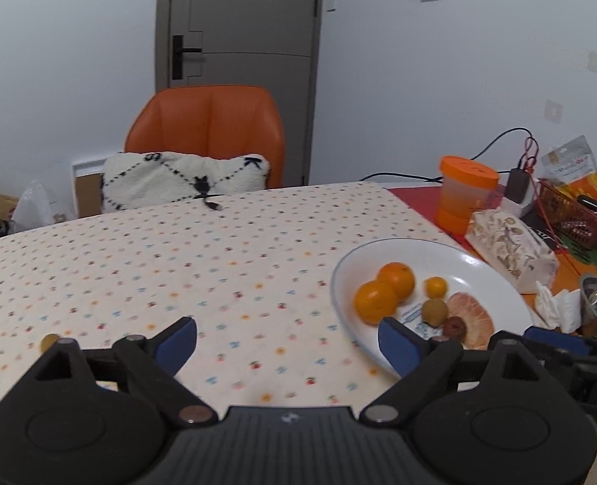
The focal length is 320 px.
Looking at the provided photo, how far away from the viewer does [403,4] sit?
3.032 feet

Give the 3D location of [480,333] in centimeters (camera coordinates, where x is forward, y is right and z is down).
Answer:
(24.8, 16.7, 8.3)

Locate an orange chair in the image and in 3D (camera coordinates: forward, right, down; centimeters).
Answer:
(207, 132), at (87.1, -26.6, -32.5)

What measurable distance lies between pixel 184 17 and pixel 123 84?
1.451ft

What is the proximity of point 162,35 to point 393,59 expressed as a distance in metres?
1.070

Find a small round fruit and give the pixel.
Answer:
[50,341]

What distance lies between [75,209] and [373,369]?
163.7 centimetres

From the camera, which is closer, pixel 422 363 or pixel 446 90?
pixel 422 363

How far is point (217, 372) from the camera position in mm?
226

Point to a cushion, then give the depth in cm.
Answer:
(186, 179), 77.2 cm

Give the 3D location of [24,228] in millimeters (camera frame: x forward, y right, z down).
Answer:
(1089, -1297, -72)

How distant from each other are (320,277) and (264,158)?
551 millimetres

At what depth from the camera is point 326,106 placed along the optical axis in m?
1.590

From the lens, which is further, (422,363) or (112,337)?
(112,337)

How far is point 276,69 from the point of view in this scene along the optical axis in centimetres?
151.9

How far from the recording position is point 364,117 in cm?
133.0

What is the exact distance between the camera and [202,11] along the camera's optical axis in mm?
1200

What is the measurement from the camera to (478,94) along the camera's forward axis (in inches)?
30.84

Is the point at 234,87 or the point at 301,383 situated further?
the point at 234,87

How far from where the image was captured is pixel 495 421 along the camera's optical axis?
0.162 ft

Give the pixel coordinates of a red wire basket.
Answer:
(573,213)
